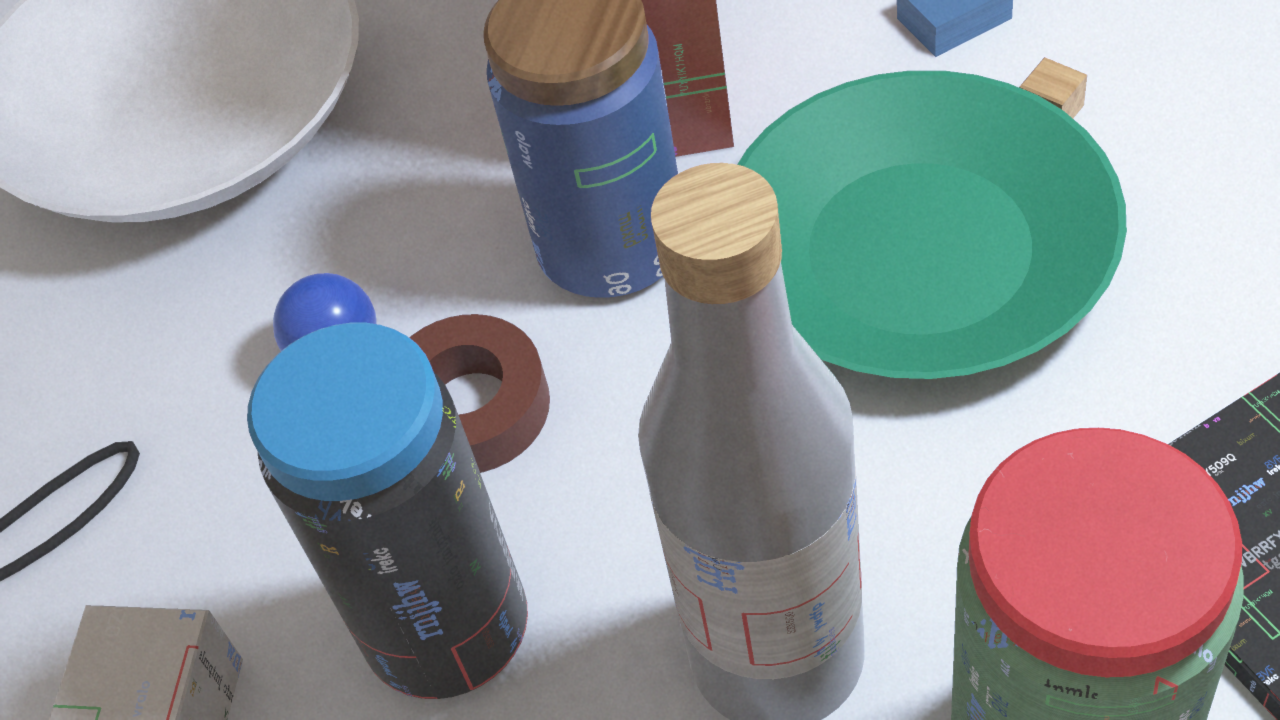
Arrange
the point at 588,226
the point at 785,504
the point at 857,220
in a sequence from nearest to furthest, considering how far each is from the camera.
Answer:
the point at 785,504, the point at 588,226, the point at 857,220

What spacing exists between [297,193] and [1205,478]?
42.9cm

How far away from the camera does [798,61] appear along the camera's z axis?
764mm

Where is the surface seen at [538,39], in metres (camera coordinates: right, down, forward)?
(-0.035, -0.111, 0.611)

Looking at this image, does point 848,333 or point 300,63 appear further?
point 300,63

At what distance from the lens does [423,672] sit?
58.4cm

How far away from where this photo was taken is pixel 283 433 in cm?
50.0

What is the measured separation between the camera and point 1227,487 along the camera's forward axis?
60.4 cm

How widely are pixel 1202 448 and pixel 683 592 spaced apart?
0.672 feet

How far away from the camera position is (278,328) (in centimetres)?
67.3

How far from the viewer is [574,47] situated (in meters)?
0.607

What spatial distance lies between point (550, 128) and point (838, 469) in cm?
19.6

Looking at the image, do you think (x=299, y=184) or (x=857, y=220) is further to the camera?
(x=299, y=184)

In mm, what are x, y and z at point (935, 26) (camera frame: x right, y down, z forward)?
(124, -140, 741)

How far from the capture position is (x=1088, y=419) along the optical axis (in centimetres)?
64.0

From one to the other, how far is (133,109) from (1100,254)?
429 mm

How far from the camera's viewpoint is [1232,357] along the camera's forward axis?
2.123 ft
